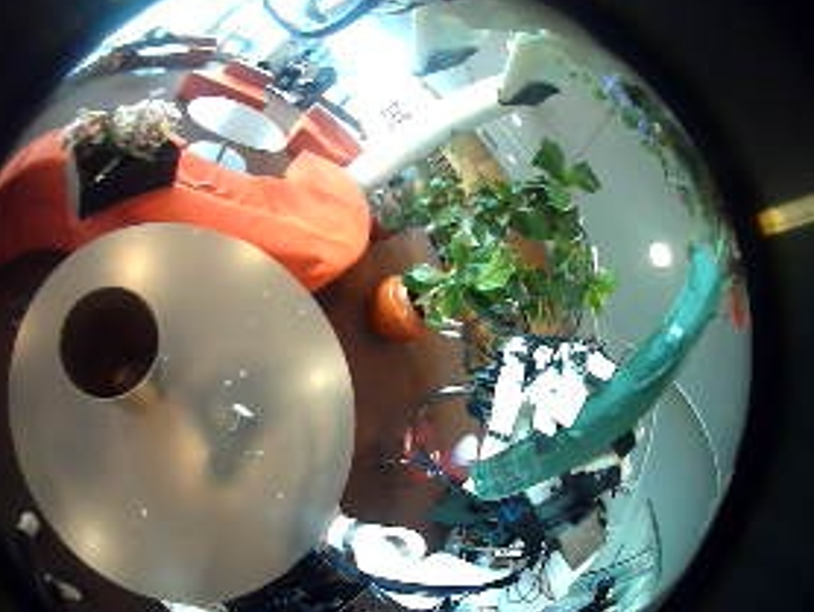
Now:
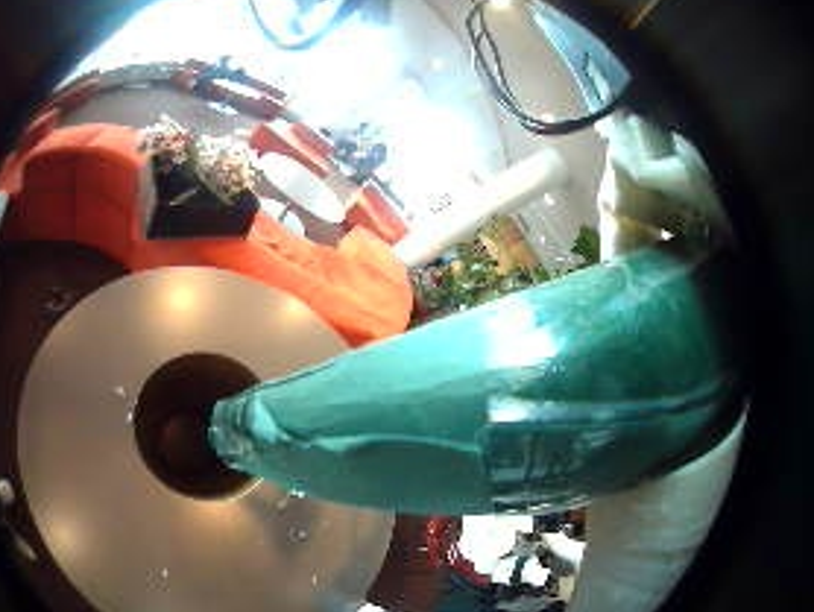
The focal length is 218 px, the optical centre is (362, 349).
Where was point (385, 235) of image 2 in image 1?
[336, 157]
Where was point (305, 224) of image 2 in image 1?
[246, 157]
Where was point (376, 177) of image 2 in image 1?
[324, 99]
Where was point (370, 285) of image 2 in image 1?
[319, 210]
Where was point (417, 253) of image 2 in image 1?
[373, 173]
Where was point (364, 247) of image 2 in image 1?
[312, 172]
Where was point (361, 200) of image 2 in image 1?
[307, 125]
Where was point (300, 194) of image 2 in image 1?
[237, 131]
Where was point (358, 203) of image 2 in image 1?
[304, 129]
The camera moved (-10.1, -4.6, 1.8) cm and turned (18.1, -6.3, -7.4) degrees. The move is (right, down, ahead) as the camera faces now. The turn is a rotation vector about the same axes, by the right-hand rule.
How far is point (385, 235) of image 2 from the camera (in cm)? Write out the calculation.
Same point in image 1: (336, 157)
Lens distortion: too large to triangulate
Estimated depth ≈ 290.1 cm
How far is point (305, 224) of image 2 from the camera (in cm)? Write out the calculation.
Same point in image 1: (246, 157)
Lens distortion: too large to triangulate
Estimated depth ≈ 217.3 cm
